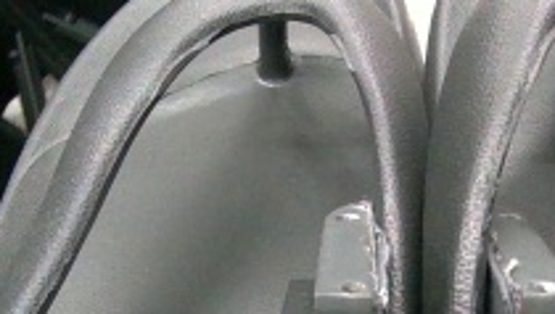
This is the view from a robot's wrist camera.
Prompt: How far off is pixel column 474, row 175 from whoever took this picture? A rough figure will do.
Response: 9 cm

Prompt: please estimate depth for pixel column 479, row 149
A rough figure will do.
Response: 9 cm

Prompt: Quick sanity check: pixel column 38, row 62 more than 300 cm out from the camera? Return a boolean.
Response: false

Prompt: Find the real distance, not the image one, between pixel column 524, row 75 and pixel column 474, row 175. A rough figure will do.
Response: 2 cm

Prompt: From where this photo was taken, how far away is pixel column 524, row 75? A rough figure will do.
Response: 9 cm

